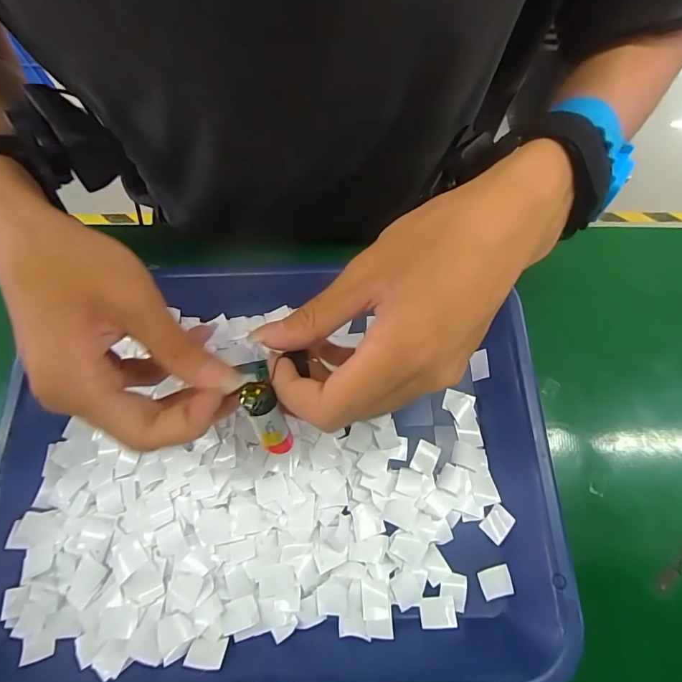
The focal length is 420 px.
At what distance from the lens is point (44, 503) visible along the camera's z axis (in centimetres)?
27.5

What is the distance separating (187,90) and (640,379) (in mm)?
336

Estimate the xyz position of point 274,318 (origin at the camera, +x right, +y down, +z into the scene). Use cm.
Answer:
(-4.9, -1.8, 31.5)

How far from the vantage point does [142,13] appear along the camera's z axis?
164 mm

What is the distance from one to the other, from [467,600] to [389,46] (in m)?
0.297

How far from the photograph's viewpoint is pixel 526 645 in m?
0.232

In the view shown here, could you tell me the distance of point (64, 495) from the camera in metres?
0.275

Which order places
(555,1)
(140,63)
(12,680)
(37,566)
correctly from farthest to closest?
1. (37,566)
2. (12,680)
3. (555,1)
4. (140,63)

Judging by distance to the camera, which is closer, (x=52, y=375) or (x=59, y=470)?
(x=52, y=375)

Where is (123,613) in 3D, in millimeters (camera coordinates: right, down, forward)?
(-121, 151, 243)

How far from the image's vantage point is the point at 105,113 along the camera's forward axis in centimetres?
23.6

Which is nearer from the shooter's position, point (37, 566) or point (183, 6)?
point (183, 6)

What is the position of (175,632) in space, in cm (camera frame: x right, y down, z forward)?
(-9.1, 15.9, 24.0)

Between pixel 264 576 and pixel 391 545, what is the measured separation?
77mm

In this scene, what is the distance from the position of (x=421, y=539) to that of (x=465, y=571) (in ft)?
0.104

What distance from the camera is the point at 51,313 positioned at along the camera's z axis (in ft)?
0.578

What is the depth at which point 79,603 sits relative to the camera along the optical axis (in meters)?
0.249

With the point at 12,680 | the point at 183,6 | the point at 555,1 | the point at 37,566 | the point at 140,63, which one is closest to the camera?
the point at 183,6

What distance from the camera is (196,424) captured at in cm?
20.2

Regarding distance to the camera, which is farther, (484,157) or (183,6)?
(484,157)

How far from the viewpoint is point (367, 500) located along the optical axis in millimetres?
273

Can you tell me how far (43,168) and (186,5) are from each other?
128mm

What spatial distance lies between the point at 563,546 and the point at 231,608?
0.188 meters
